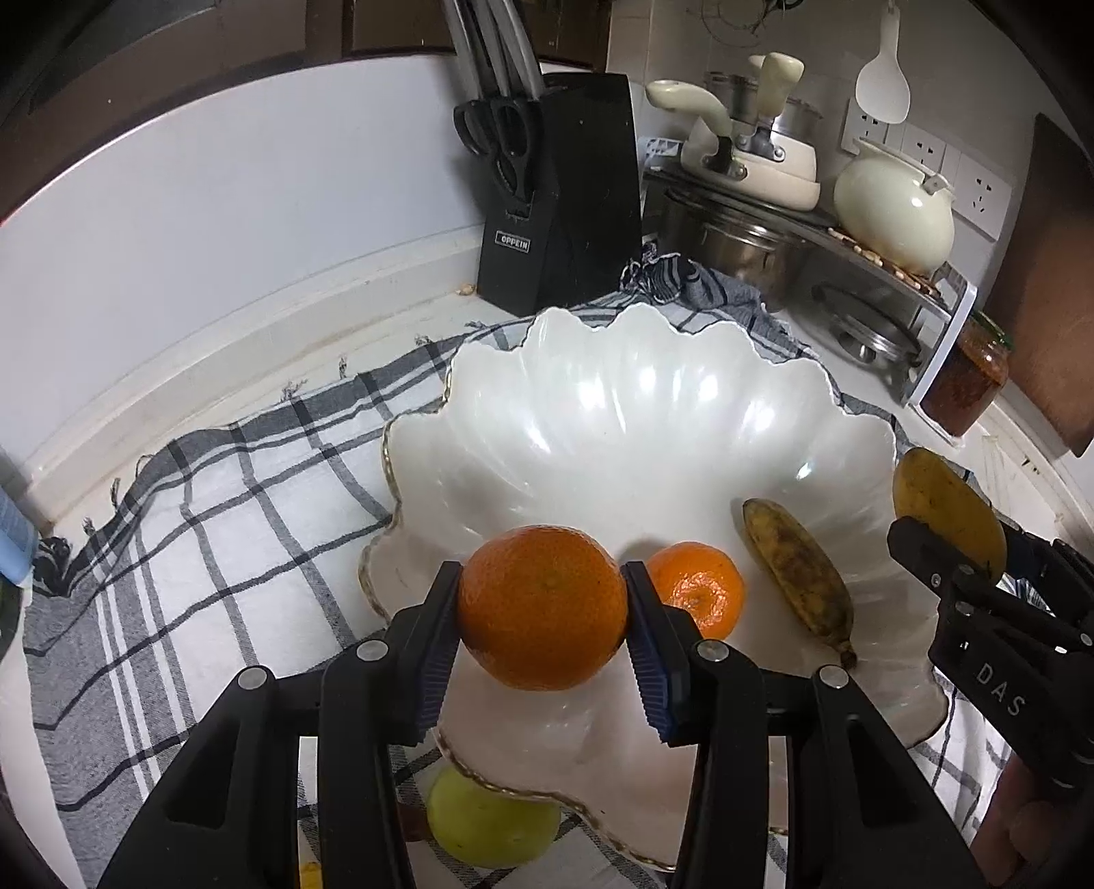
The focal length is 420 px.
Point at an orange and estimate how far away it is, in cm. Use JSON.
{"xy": [541, 606], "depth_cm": 9.2}
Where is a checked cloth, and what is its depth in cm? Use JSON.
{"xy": [222, 566], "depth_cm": 18.6}
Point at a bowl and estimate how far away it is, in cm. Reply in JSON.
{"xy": [636, 433], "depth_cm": 25.4}
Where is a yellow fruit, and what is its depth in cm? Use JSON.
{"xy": [807, 578], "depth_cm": 16.9}
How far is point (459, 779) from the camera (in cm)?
10.9
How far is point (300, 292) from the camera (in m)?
0.29
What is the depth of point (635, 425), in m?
0.26
